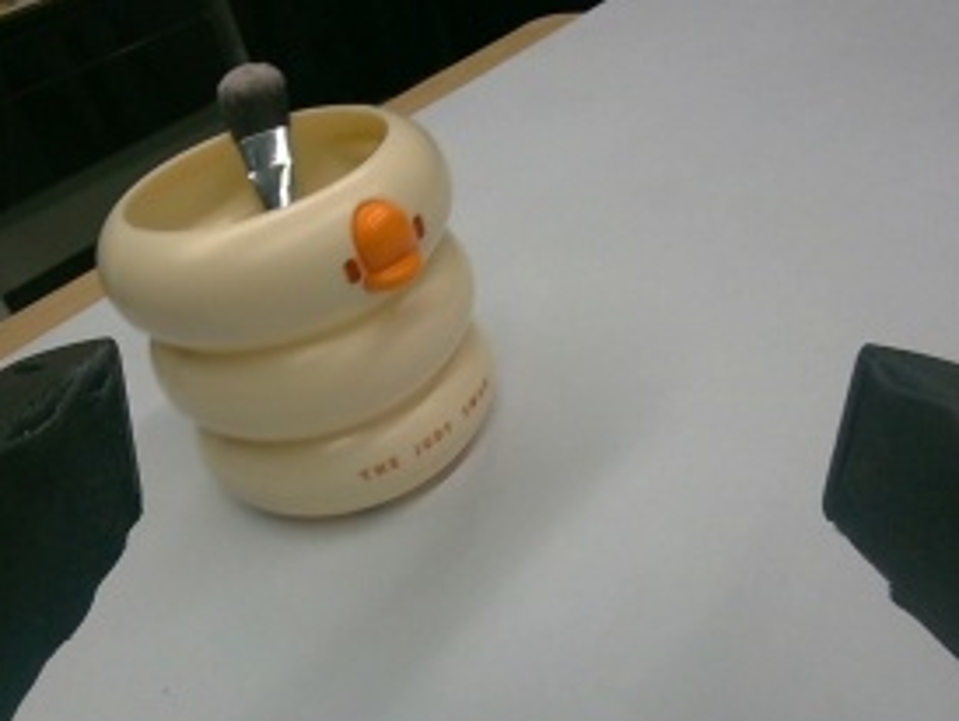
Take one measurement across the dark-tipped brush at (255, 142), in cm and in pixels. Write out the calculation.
Real span: about 4.2 cm
Edges: (250, 63), (260, 196)
Apparent span = sqrt((260 - 250)^2 + (196 - 63)^2) = 133 px
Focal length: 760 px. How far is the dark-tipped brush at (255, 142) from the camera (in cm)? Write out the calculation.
Depth = focal length * real span / apparent span = 760 * 4.2 / 133 = 24.0 cm
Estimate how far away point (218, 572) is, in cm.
23.3
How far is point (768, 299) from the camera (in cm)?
27.4
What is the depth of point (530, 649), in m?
0.187
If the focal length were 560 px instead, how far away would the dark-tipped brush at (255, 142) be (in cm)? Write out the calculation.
Depth = focal length * real span / apparent span = 560 * 4.2 / 133 = 17.7 cm
